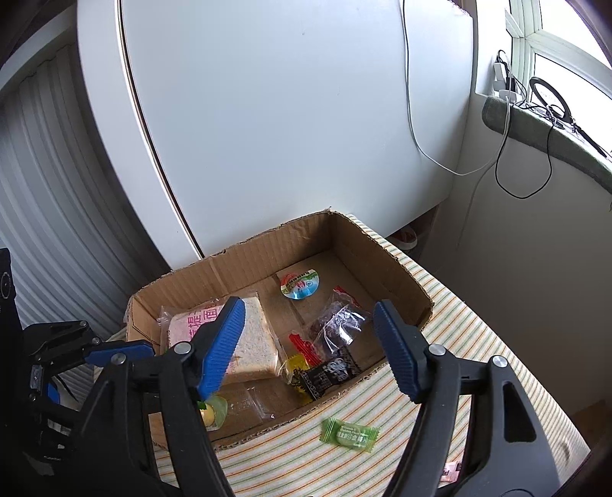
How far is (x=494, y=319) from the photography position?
53.0 centimetres

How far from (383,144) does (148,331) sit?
0.405m

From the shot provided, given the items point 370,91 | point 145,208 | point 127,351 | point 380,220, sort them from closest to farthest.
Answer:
point 127,351
point 145,208
point 370,91
point 380,220

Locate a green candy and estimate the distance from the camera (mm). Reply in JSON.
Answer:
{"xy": [349, 433], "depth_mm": 149}

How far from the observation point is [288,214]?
31.2 centimetres

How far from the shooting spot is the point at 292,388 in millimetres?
184

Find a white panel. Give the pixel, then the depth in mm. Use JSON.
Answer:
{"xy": [267, 114], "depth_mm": 215}

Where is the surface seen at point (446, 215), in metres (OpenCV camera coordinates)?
(0.412, -0.077, 0.607)

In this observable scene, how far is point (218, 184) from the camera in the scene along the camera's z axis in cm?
23.2

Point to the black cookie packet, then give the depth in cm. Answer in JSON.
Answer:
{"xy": [328, 374], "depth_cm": 17.5}

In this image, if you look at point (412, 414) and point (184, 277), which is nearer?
point (412, 414)

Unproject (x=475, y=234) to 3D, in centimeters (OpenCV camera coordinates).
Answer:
(46.0, -2.1, 52.6)

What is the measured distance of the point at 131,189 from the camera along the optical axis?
0.171 metres

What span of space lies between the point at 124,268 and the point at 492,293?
0.903 m

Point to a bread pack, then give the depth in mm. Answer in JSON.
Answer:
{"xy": [248, 337], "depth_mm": 192}

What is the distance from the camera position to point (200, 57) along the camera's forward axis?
0.468ft

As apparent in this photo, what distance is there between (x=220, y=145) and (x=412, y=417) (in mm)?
316

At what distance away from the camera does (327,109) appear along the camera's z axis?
248 millimetres

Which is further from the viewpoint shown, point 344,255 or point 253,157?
point 344,255

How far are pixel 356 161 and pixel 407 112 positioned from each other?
0.130 meters

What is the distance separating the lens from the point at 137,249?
0.336m

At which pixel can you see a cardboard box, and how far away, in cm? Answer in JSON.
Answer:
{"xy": [389, 260], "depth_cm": 21.3}
